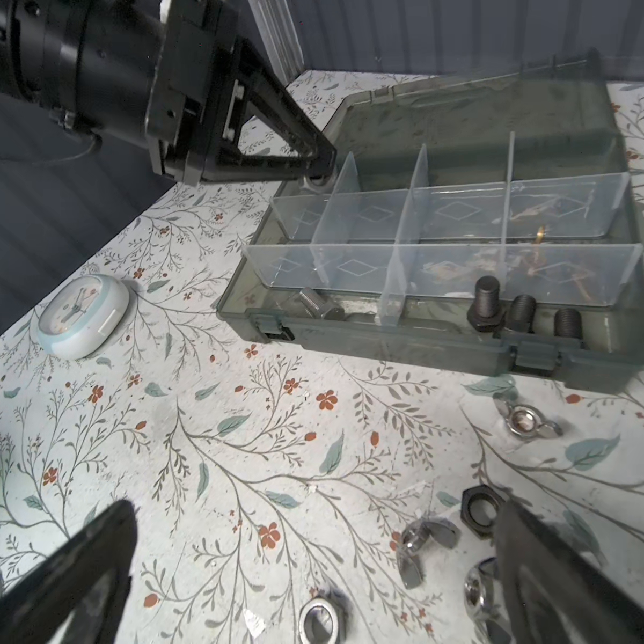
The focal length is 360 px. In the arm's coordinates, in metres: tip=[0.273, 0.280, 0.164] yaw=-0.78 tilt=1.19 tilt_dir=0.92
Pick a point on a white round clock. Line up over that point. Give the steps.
White round clock: pixel (82, 314)
Where the gripper would land: (401, 589)
Error right in the image ≈ -0.314 m
Error up in the image ≈ 0.238 m
Image right, in the arm's axes = (cos(yaw), sin(yaw)) = (cos(-0.78), sin(-0.78)) = (0.711, -0.703)
Image up, in the arm's axes = (-sin(yaw), cos(yaw)) = (0.703, 0.711)
Move = error right · image right + error up · image up = -0.314 · (0.711, -0.703) + 0.238 · (0.703, 0.711) = (-0.056, 0.390) m
Target = tip + move = (0.273, 0.280) + (-0.056, 0.390) = (0.217, 0.670) m
Distance to move = √((-0.056)² + 0.390²) = 0.394 m
Already lined up (within 0.02 m)? 0.394 ≥ 0.02, so no
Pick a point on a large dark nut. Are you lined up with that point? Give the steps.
Large dark nut: pixel (480, 524)
Where the gripper would land: (401, 589)
Error right in the image ≈ 0.048 m
Error up in the image ≈ 0.025 m
Image right, in the arm's axes = (cos(yaw), sin(yaw)) = (cos(-0.78), sin(-0.78)) = (0.711, -0.703)
Image up, in the arm's axes = (-sin(yaw), cos(yaw)) = (0.703, 0.711)
Move = error right · image right + error up · image up = 0.048 · (0.711, -0.703) + 0.025 · (0.703, 0.711) = (0.052, -0.016) m
Target = tip + move = (0.273, 0.280) + (0.052, -0.016) = (0.325, 0.264) m
Distance to move = √(0.052² + (-0.016)²) = 0.054 m
Lined up (within 0.02 m)? 0.054 ≥ 0.02, so no
